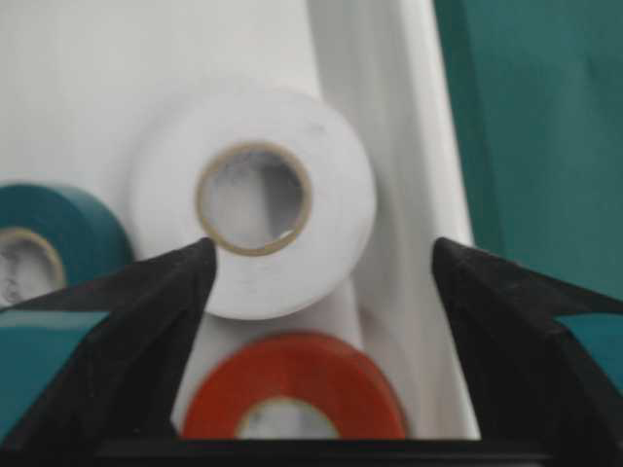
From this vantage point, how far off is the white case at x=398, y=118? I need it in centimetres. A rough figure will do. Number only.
20
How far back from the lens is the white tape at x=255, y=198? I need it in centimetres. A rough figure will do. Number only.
20
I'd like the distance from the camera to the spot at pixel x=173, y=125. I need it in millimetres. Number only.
207
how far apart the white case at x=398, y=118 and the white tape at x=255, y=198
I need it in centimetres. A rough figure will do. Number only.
5
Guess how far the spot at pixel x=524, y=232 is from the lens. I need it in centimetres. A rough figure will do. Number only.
20
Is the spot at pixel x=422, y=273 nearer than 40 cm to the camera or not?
Yes
